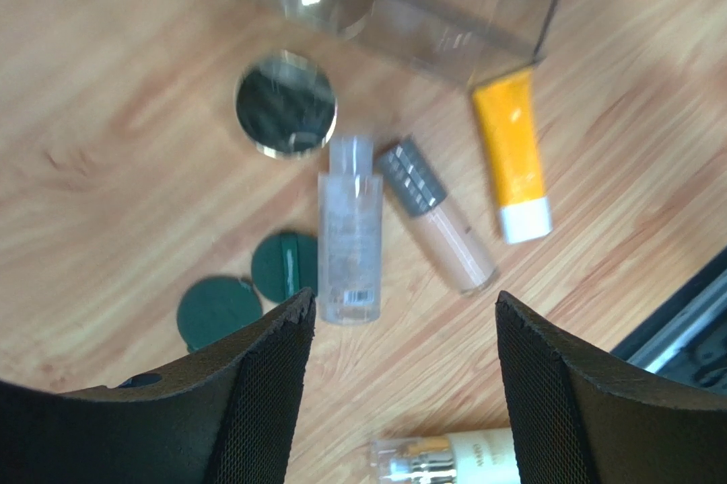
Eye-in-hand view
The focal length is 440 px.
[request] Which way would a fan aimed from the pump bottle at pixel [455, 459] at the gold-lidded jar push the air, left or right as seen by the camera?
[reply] left
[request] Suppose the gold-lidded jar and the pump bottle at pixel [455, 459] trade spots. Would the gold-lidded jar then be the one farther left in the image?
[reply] no
